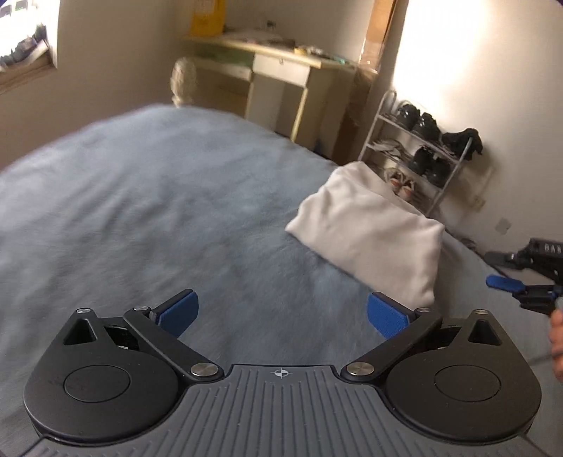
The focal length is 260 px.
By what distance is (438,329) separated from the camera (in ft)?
0.265

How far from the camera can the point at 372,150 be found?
1395mm

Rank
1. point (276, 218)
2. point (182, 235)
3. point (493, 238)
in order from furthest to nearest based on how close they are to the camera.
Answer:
point (493, 238)
point (276, 218)
point (182, 235)

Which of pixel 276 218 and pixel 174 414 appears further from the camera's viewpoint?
pixel 276 218

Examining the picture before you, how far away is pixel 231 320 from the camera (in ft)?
0.944

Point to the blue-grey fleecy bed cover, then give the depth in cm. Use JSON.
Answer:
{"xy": [140, 211], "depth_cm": 36.6}

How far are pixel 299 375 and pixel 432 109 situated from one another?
146.4cm

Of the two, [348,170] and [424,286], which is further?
[348,170]

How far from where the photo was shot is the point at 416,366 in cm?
5.8

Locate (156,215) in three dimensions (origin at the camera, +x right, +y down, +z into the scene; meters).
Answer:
(-0.190, -0.027, 0.368)

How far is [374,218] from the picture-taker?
393mm

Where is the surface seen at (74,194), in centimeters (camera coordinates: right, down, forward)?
(-36.1, -6.9, 35.3)

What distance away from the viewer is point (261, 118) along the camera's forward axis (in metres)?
1.289

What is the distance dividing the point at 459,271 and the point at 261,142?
0.532 metres

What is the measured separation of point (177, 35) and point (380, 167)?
1.366 m

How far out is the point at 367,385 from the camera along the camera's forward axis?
0.055 meters

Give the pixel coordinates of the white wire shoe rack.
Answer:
(419, 155)

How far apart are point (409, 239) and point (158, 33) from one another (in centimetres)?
147.5

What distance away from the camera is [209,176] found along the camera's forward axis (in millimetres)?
464
